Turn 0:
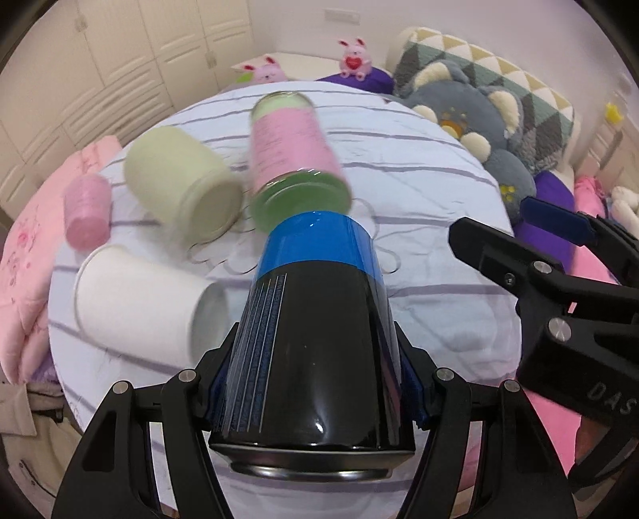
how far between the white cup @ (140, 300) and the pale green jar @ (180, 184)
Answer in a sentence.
The real-world distance between the white cup @ (140, 300) and the pale green jar @ (180, 184) is approximately 8.1 cm.
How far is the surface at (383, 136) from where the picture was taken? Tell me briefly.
The surface at (383, 136) sits 24.1 cm from the camera.
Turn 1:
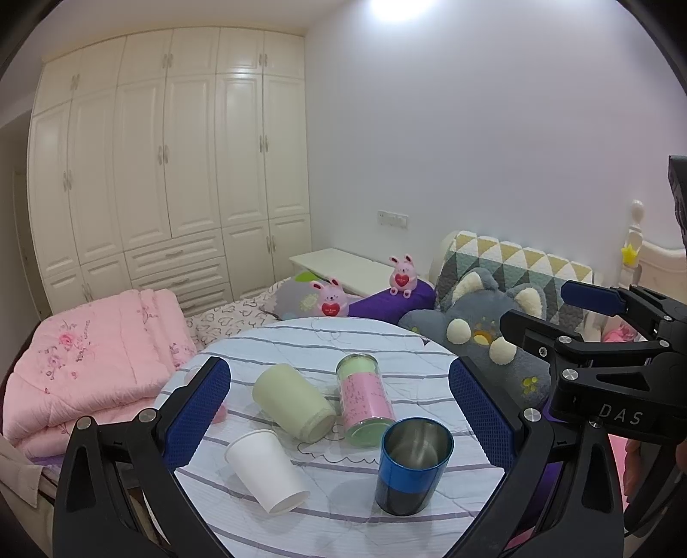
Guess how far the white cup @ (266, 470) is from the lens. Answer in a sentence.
Relative to the camera, the white cup @ (266, 470) sits at a depth of 21.4 cm.
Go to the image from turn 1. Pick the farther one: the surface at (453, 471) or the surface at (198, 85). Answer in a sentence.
When the surface at (453, 471) and the surface at (198, 85) are compared by camera distance, the farther is the surface at (198, 85).
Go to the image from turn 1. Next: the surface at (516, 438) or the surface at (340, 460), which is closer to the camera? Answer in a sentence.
Of the surface at (516, 438) and the surface at (340, 460), the one in front from the camera's view is the surface at (516, 438).
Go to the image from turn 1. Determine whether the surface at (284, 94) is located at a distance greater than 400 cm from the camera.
No
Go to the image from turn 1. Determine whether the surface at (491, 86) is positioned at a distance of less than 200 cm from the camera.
Yes
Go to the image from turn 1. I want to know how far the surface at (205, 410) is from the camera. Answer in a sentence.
The surface at (205, 410) appears at a camera distance of 8.2 cm.
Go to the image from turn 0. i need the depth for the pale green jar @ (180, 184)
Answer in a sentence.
The image puts the pale green jar @ (180, 184) at a depth of 14.3 cm.
